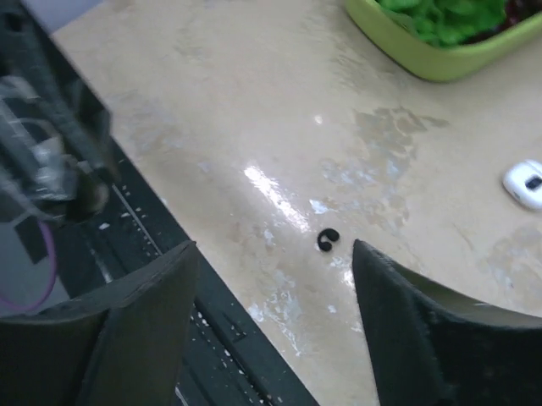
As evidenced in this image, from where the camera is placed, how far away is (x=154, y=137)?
0.462 metres

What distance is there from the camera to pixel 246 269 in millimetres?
379

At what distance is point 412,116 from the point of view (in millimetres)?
427

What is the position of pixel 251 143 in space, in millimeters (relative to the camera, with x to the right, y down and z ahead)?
(-34, -85, 440)

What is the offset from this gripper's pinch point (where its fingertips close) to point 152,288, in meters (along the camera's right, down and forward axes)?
(-0.034, 0.005, -0.056)

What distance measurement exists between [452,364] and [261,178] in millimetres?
366

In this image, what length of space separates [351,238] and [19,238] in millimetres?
413

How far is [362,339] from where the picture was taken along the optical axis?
0.339m

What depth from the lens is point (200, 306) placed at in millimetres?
368

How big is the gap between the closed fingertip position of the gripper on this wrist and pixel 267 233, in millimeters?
243

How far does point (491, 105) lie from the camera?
0.420 meters

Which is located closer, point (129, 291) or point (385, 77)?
point (129, 291)

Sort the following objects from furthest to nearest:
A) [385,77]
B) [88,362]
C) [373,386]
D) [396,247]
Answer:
[385,77], [396,247], [373,386], [88,362]

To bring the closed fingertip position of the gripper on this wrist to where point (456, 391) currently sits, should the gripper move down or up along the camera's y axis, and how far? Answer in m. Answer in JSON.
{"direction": "down", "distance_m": 0.019}

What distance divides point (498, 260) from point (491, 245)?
1.7cm

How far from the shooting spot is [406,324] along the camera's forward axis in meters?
0.087

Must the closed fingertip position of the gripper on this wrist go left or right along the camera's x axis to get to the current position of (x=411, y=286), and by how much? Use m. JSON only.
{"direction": "right", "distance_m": 0.038}

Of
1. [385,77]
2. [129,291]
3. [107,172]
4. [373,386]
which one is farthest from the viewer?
[385,77]

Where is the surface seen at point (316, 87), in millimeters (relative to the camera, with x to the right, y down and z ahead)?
(54, -168, 461)

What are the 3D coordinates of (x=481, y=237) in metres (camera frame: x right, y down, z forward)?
(0.223, 0.032, 0.362)

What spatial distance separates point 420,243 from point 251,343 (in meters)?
0.214

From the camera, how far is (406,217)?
0.379 m

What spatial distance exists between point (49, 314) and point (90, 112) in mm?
160

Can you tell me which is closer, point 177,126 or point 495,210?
point 495,210

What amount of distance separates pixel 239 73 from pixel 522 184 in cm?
38.8

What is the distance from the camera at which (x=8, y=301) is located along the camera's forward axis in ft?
1.282

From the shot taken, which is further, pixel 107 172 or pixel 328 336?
pixel 328 336
